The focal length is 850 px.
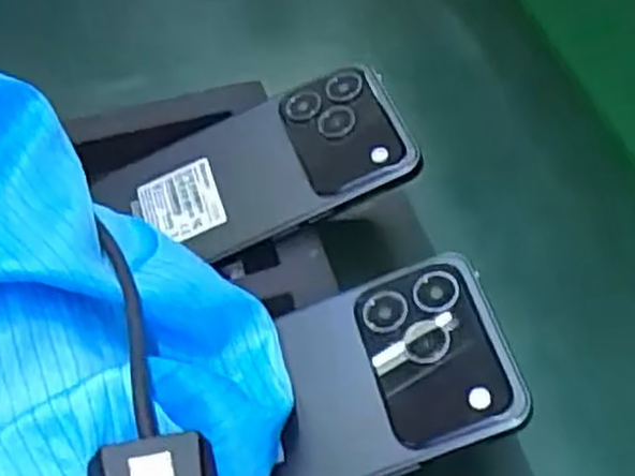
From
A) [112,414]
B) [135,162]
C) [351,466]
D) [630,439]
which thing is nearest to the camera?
[112,414]

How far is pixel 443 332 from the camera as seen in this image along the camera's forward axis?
0.307 m

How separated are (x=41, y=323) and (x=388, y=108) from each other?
175mm

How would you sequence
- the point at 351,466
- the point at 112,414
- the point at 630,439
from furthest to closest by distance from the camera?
the point at 630,439 → the point at 351,466 → the point at 112,414

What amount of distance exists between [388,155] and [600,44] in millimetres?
1055

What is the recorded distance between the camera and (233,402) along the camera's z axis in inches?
11.14

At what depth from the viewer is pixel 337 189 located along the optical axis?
0.357m

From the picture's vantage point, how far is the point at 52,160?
0.307 m

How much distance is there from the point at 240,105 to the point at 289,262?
93 mm

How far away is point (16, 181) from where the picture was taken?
300 mm

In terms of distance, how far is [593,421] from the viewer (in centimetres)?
34.5

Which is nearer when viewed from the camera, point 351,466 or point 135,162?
point 351,466

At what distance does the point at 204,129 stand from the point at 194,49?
0.133 metres

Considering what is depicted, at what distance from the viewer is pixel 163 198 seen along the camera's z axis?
15.13 inches

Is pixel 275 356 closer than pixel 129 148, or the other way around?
pixel 275 356

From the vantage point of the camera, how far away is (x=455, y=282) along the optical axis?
0.319 meters

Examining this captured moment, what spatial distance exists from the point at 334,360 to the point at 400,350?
1.02 inches

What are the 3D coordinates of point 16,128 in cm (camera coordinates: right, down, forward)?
(-10.7, -3.9, 30.7)

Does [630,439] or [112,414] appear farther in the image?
[630,439]

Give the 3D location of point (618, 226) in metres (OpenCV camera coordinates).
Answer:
(0.136, -0.005, 0.379)

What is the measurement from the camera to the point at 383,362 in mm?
306

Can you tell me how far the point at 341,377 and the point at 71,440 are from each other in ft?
0.324

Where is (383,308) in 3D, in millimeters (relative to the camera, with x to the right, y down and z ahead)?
(25, 26, 319)
